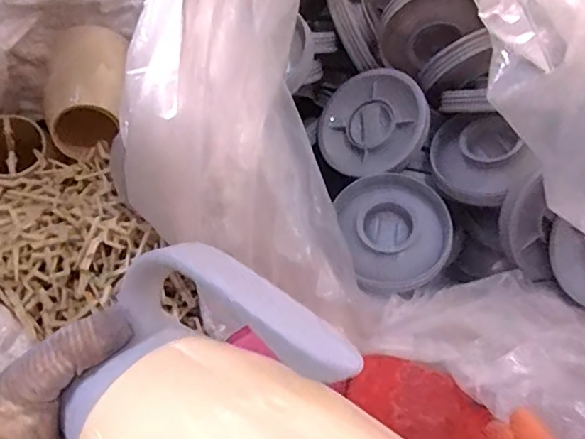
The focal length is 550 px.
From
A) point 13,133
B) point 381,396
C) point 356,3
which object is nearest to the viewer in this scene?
point 381,396

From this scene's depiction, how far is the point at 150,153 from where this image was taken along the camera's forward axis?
1.798 feet

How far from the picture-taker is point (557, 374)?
45.0 centimetres

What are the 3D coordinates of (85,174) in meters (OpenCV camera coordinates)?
(-0.289, -0.063, 0.762)

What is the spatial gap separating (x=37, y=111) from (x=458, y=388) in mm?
807

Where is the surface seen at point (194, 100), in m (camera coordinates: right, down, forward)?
(-0.090, -0.109, 0.501)

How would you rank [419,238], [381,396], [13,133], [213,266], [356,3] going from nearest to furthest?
1. [213,266]
2. [381,396]
3. [419,238]
4. [356,3]
5. [13,133]

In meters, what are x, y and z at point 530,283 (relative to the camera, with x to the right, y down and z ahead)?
(0.251, 0.067, 0.575)

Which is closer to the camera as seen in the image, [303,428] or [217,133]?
[303,428]

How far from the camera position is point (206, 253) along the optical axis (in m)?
0.260

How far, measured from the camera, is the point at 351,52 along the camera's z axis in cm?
70.2

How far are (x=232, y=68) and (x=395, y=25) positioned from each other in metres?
0.256

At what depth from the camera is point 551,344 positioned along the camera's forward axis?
45.5cm

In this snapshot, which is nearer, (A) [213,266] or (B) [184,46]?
(A) [213,266]

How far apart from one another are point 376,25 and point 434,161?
7.62 inches

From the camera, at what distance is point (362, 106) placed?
0.669m

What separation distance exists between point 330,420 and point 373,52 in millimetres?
553

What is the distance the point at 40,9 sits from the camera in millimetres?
796

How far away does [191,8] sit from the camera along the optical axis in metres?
0.477

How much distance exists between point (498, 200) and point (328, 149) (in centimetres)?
20.3

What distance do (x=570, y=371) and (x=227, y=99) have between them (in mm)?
375

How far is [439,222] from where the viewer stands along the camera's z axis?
1.946 feet
